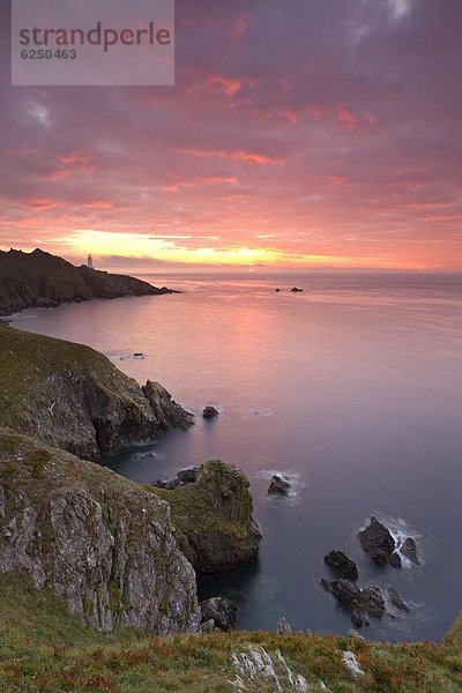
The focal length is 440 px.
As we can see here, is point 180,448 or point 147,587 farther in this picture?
point 180,448

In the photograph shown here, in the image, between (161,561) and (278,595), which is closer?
(161,561)

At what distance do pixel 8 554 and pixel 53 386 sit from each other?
44.4m

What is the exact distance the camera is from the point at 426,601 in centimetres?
4312

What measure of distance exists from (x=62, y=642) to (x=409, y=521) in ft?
142

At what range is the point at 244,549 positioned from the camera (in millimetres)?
47656

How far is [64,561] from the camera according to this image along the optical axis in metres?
30.6

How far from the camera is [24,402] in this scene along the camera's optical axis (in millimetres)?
63656

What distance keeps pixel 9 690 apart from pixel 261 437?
213 feet

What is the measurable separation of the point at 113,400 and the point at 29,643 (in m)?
54.7

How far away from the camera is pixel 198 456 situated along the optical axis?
71875mm

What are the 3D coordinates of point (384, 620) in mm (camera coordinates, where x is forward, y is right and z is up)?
(40312, 13890, -24897)

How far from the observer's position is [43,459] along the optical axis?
35750mm

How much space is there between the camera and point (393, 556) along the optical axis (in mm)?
47875

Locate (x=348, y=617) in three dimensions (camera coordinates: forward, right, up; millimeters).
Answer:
(40750, 10756, -24849)

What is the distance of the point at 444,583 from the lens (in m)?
45.2

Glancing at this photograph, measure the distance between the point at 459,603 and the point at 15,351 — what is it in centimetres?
7006

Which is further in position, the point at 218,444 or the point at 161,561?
the point at 218,444

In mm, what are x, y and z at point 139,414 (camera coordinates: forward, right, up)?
(77500, -16022, -11790)

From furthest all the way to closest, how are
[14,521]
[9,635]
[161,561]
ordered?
[161,561] > [14,521] > [9,635]

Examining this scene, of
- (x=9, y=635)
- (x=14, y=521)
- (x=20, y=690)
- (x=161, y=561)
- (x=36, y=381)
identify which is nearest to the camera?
(x=20, y=690)

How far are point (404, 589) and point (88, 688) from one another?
37.0 meters

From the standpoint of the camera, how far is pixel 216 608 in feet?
129
